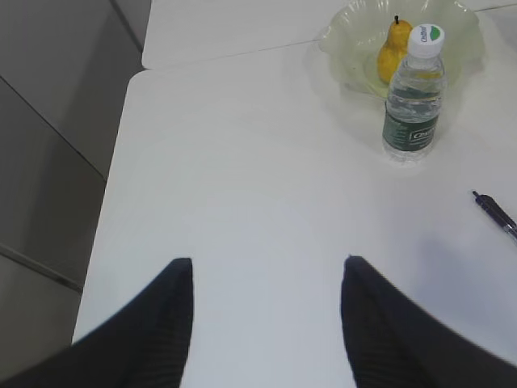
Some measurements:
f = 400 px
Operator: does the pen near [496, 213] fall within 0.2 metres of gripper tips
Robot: Nope.
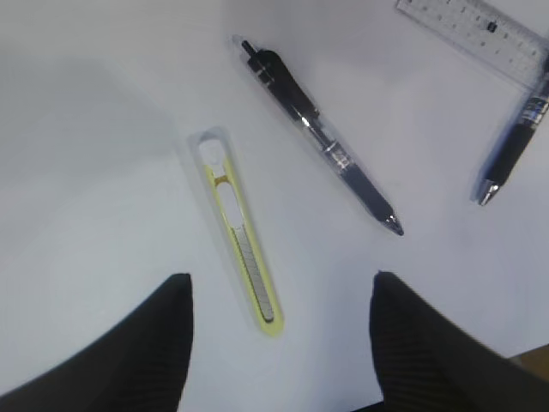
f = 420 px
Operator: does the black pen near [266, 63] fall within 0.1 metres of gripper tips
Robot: Nope.
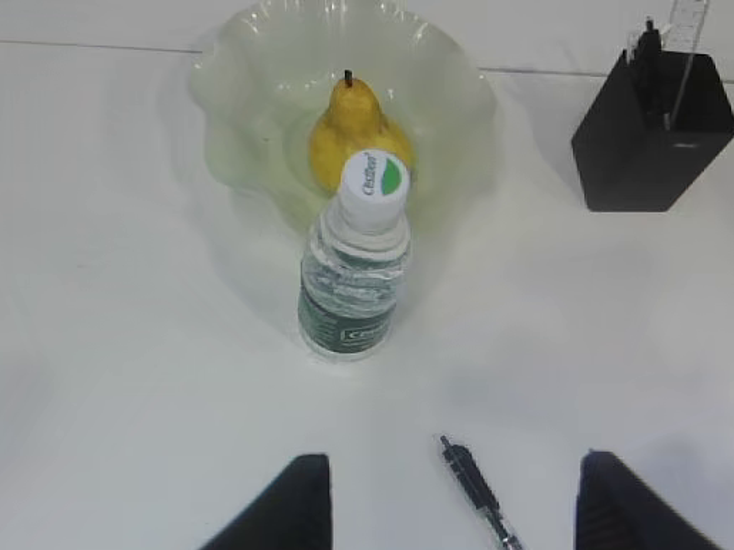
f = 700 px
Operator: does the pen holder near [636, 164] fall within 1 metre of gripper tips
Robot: Yep.
